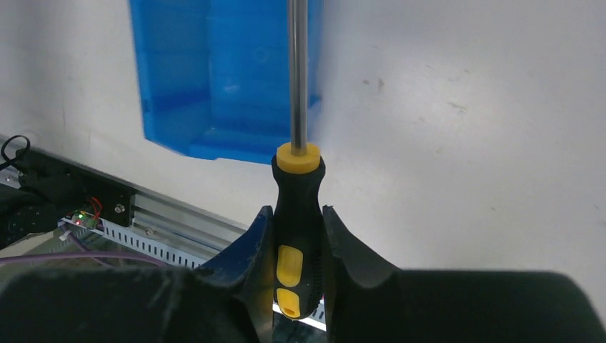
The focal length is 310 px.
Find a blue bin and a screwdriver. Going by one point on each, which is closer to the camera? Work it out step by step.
Blue bin: at (211, 43), depth ≈ 35.6 cm
Screwdriver: at (297, 163), depth ≈ 11.9 cm
Depths: 11.9 < 35.6
Closer to the camera: screwdriver
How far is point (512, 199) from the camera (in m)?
0.350
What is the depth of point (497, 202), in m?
0.355
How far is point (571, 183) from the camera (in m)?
0.331
